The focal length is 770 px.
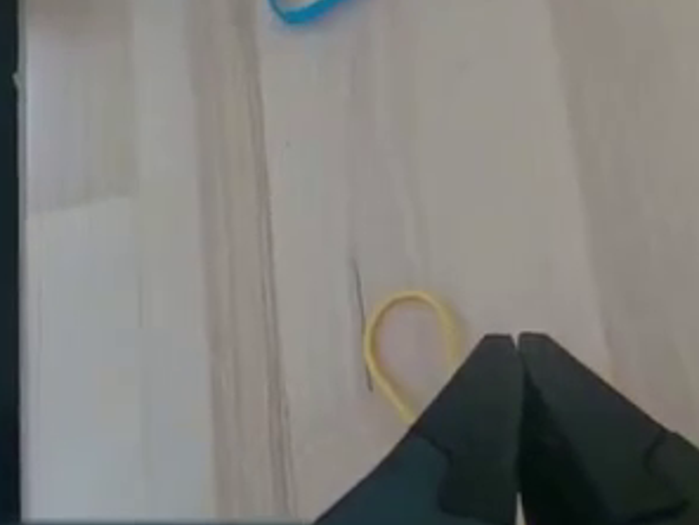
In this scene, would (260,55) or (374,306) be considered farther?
(260,55)

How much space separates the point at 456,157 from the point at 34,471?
0.160 metres

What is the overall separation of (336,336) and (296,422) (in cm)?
2.6

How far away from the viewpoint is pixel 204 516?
0.223 m

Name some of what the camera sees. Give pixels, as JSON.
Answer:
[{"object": "yellow band", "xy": [409, 344]}]

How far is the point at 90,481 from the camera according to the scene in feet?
0.780

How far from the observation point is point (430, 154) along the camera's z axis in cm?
22.3

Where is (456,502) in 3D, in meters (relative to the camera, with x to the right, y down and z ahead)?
(0.009, 0.020, 0.063)

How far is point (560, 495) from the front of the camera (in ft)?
0.259

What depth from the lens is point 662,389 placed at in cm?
18.9

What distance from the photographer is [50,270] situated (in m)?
0.259

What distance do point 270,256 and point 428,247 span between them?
49 millimetres

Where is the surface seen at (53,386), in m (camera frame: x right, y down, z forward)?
(-0.091, 0.039, 0.249)

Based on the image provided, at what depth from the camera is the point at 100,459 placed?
0.238 metres

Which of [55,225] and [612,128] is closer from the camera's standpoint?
[612,128]

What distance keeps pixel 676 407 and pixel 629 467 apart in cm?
13.3

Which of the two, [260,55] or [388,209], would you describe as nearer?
[388,209]

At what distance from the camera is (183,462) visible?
0.229m
